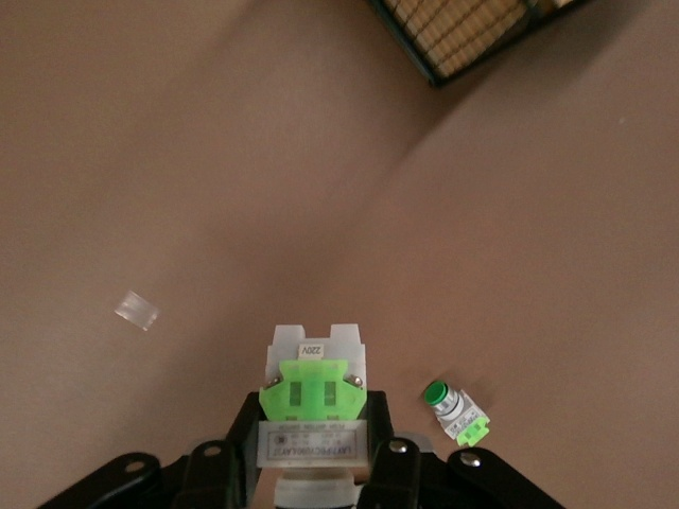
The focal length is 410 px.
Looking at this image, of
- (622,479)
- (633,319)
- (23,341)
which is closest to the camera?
(23,341)

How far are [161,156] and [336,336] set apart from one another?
0.240m

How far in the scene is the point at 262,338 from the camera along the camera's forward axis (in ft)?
1.210

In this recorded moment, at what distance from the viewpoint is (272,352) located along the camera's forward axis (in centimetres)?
16.5

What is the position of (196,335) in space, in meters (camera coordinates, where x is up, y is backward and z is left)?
(-0.067, -0.361, 0.129)

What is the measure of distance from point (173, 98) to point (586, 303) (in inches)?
16.31

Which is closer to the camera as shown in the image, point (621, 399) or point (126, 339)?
point (126, 339)

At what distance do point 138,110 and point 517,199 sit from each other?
0.325 m

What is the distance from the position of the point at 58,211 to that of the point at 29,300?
0.081 m

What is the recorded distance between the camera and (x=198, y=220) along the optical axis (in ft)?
1.114

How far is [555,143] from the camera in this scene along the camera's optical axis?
360 mm

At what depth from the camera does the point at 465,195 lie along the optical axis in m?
0.361

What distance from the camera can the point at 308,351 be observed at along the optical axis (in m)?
0.162

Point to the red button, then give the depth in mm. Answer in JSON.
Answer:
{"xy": [314, 398], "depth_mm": 149}

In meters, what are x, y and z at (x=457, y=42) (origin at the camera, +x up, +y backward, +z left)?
(0.144, -0.273, -0.077)

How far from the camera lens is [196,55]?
1.024 feet

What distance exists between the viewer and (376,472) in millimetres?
101

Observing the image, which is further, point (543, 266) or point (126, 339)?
point (543, 266)
